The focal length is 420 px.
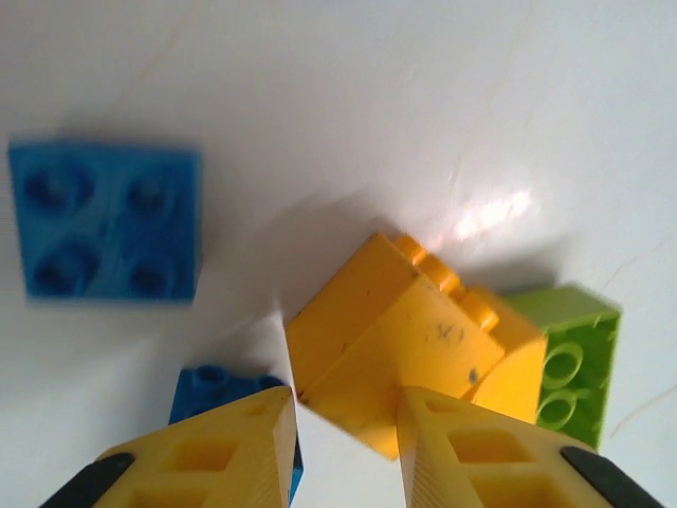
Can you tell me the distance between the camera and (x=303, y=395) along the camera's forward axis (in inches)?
3.38

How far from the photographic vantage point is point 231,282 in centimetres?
10.8

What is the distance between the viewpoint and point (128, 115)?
0.090m

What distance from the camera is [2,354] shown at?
10.2cm

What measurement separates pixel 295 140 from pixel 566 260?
0.092 m

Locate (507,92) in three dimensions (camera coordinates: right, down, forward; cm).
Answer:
(4.4, -4.2, 10.7)

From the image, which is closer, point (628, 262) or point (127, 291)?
point (127, 291)

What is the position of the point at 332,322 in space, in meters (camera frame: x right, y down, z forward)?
(-0.001, 0.016, 0.096)

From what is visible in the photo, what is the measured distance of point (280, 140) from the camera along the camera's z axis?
9.9 cm

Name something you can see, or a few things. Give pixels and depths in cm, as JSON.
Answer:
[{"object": "orange brick", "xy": [407, 339], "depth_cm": 8.6}, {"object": "blue brick", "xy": [106, 220], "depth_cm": 7.6}]

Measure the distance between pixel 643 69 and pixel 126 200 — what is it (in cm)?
13.5

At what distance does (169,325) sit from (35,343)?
0.032 meters

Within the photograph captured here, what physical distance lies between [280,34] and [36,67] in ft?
0.166

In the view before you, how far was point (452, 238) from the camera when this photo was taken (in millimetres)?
118

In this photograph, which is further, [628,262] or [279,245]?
[628,262]

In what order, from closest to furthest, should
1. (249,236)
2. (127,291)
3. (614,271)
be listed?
(127,291) < (249,236) < (614,271)

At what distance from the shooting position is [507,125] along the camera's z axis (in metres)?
0.110

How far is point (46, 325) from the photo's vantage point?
102 millimetres
